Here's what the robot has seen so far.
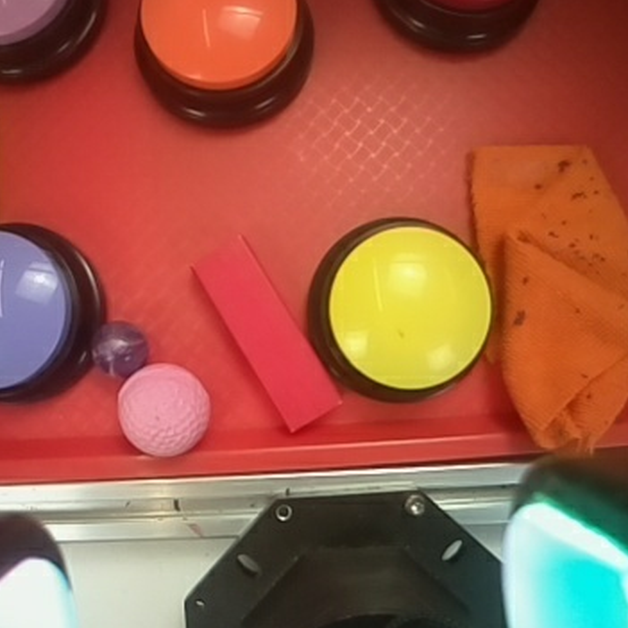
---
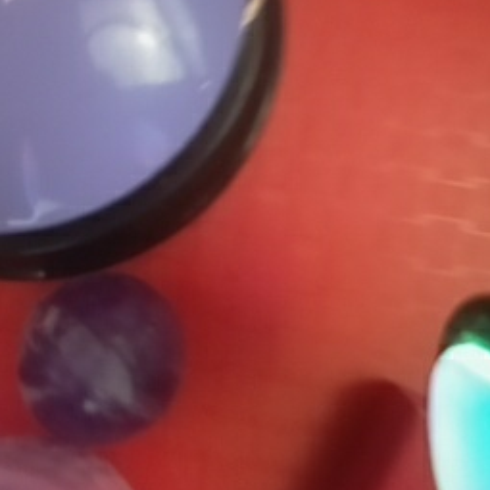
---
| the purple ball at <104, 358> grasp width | 23 millimetres. |
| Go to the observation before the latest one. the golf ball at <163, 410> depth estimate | 249 millimetres. |
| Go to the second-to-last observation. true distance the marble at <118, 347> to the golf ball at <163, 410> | 35 millimetres. |
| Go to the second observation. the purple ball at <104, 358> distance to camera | 87 millimetres. |
